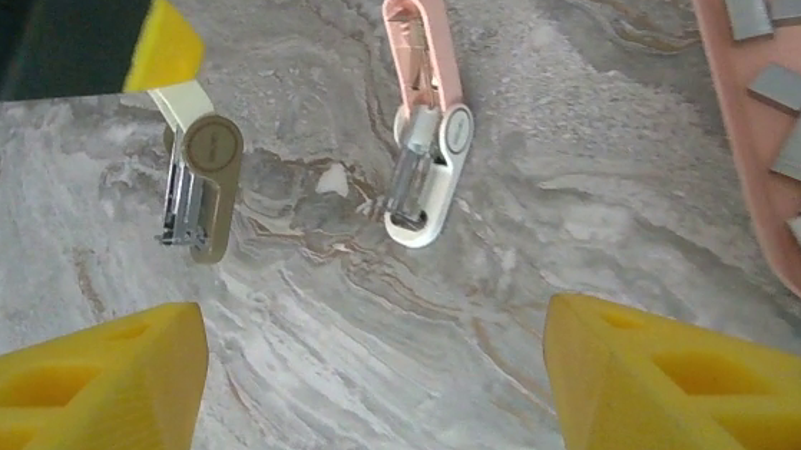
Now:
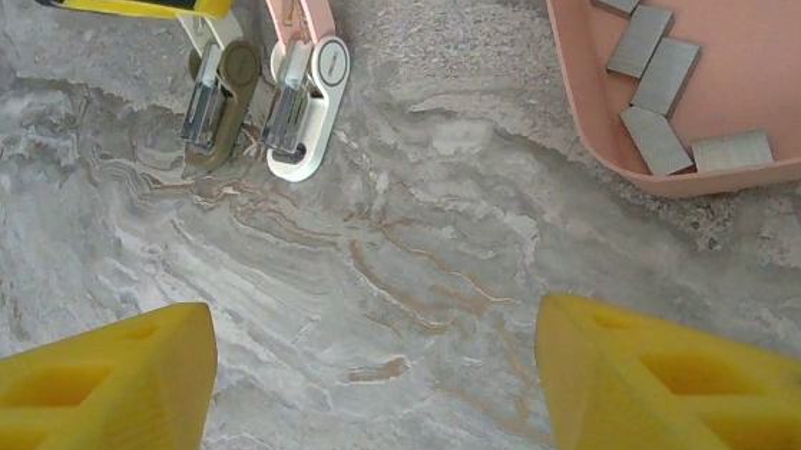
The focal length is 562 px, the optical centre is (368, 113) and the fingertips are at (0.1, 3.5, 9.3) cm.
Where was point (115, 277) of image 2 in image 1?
[219, 321]
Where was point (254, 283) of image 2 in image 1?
[368, 348]
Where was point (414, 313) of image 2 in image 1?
[546, 405]
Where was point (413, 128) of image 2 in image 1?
[543, 206]
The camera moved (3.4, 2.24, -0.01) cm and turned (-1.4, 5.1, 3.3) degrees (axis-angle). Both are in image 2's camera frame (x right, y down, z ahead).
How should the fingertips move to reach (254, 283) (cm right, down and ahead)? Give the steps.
Same point in image 1: (368, 348)
Lens distortion: small
With the camera's turn undone = (368, 348) rotated by (1.4, -5.1, -3.3) degrees = (331, 334)
Shift in x = 331 - 254 = 77 px
Pixels from centre = 331 - 368 = -37 px
Depth = (focal length * move right - pixels from centre * move ahead) / shift = (562 * 3.4 - (-37) * (-0.01)) / 77 = (1910.8 - 0.37) / 77 = 1910.43 / 77 = 24.8 cm
Right of the camera = (x - centre x) * depth / focal length = (254 - 368) * 24.8 / 562 = -5.0 cm
Down from the camera = (y - centre y) * depth / focal length = (283 - 113) * 24.8 / 562 = 7.5 cm
From the fingertips = (right, down, depth) - fingertips = (-5.0, 7.5, 24.8) - (0.1, 3.5, 9.3) = (-5.1, 4.0, 15.5) cm
Between the fingers? no
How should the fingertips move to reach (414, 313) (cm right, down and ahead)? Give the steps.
Same point in image 1: (546, 405)
Lens distortion: small
With the camera's turn undone = (546, 405) rotated by (1.4, -5.1, -3.3) degrees = (506, 372)
Shift in x = 506 - 414 = 92 px
Pixels from centre = 506 - 368 = 138 px
Depth = (focal length * move right - pixels from centre * move ahead) / shift = (562 * 3.4 - 138 * (-0.01)) / 92 = (1910.8 - (-1.38)) / 92 = 1912.18 / 92 = 20.8 cm
Right of the camera = (x - centre x) * depth / focal length = (414 - 368) * 20.8 / 562 = 1.7 cm
Down from the camera = (y - centre y) * depth / focal length = (313 - 113) * 20.8 / 562 = 7.4 cm
From the fingertips = (right, down, depth) - fingertips = (1.7, 7.4, 20.8) - (0.1, 3.5, 9.3) = (1.6, 3.9, 11.5) cm
Between the fingers? no
